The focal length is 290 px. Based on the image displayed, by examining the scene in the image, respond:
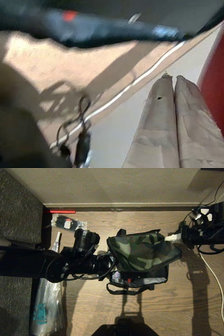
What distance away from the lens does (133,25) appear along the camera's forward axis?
0.27 metres

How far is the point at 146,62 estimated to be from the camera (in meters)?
0.82

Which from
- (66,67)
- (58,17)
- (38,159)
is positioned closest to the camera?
(58,17)

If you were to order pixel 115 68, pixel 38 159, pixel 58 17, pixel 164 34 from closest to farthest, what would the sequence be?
pixel 58 17, pixel 164 34, pixel 38 159, pixel 115 68

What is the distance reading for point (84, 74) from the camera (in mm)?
691

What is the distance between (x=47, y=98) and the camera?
2.258 feet

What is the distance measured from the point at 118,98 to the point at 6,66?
0.47 metres

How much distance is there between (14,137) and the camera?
479mm

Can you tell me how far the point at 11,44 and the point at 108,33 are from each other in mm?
249

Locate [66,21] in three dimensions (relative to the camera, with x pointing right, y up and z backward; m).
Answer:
(-0.035, 0.049, -0.232)

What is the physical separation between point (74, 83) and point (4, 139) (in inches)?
10.70

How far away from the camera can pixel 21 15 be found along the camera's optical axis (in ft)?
0.60

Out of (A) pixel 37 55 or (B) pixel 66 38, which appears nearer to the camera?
(B) pixel 66 38

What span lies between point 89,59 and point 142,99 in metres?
0.35

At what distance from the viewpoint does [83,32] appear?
0.26m

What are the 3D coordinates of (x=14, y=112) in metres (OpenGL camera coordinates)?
(-0.180, -0.055, -0.554)

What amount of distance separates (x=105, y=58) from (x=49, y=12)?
49.0cm

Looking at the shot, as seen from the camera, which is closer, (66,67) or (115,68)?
(66,67)

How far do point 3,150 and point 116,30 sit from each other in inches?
10.40

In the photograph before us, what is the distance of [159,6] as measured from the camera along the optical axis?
246mm

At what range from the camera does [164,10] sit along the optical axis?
0.26m

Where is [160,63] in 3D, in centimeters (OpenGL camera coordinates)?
(15.0, 6.3, -87.7)
